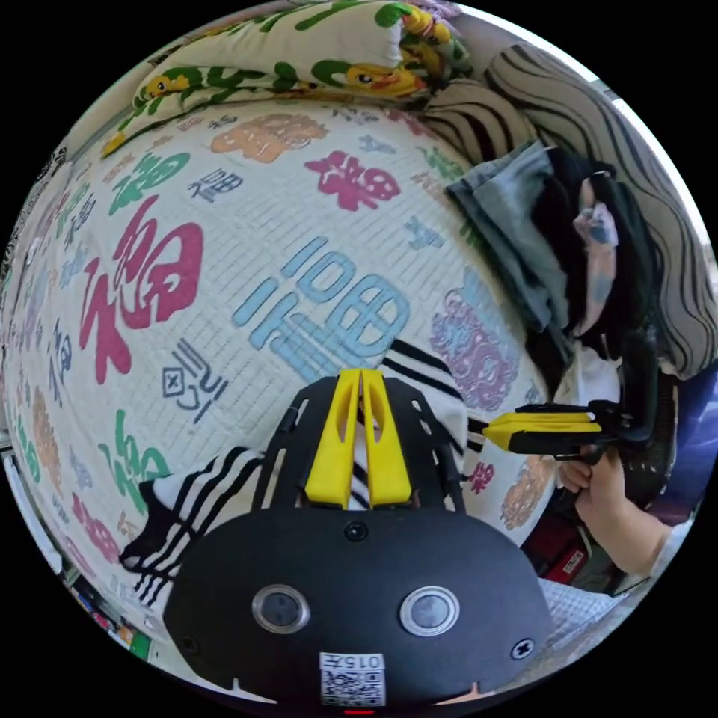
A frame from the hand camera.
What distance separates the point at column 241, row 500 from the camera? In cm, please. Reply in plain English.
The z-distance from the camera to the point at column 241, row 500 is 12.3cm.

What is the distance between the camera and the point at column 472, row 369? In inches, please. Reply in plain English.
From the viewpoint of this photo, the point at column 472, row 369 is 7.8in away.

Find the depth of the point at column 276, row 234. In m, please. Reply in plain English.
The point at column 276, row 234 sits 0.150m from the camera.

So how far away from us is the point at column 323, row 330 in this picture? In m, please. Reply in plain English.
The camera is separated from the point at column 323, row 330 by 0.157m.

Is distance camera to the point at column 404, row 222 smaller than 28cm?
Yes.

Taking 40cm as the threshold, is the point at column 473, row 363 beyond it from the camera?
No.

